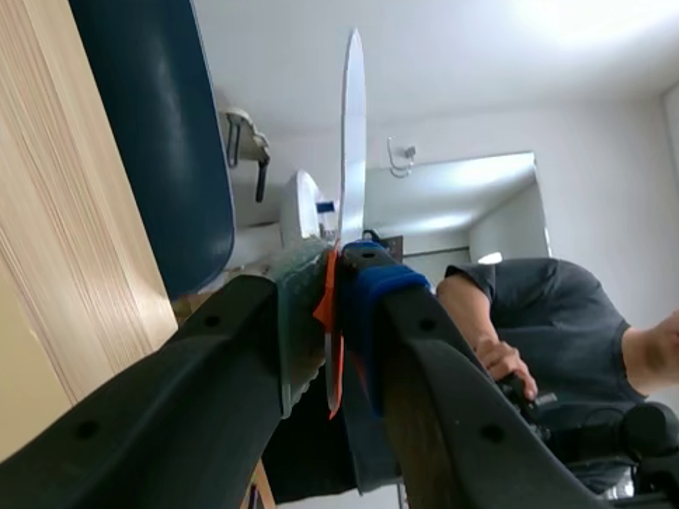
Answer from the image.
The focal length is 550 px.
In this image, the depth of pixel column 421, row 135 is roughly 282 cm.
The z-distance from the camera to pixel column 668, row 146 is 267 cm.
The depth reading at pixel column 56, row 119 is 43 cm.
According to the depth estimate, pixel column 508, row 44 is 208 cm from the camera.
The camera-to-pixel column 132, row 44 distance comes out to 54 cm.
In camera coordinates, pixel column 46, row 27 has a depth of 43 cm.
